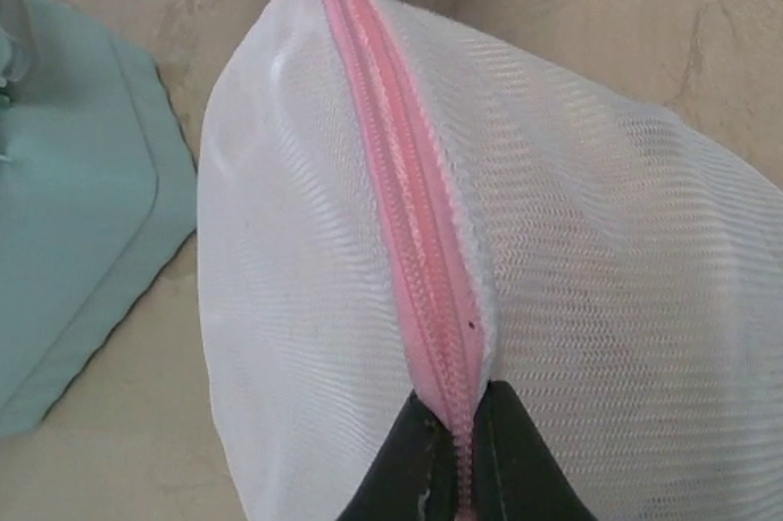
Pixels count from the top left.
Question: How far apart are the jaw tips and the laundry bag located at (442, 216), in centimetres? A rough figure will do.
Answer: 3

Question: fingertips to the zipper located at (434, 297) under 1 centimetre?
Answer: No.

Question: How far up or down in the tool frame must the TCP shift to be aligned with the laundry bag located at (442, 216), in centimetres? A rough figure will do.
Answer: up: 3

